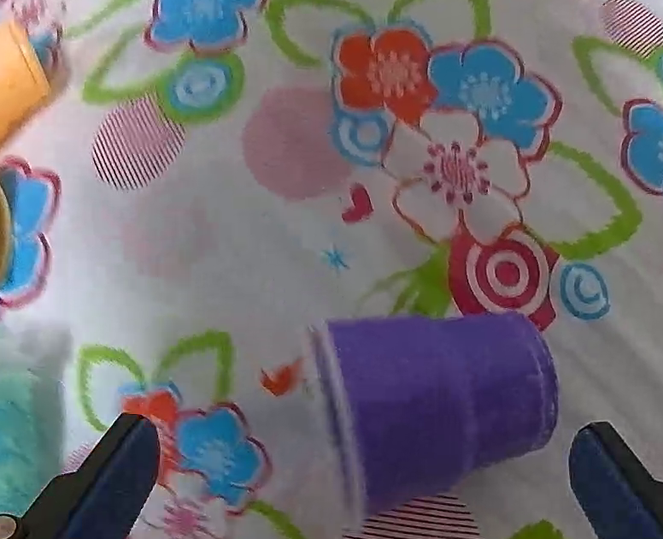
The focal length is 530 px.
- From the camera, how far is point (510,16)? (in inches) Round it.
- 11 in.
- What distance is point (493,429) from the camera at? (in inches) Round it.
- 6 in.
- depth from camera for point (117,344)
(in inches) Round it.
- 9 in.
- At what distance from the camera does point (489,43) appear? (in inches) Round it.
- 10 in.
- What is the true 3D distance from point (117,344) to point (493,429)? (in inches) Round it.
- 6 in.
- please estimate depth for point (103,339)
(in inches) Round it.
- 9 in.
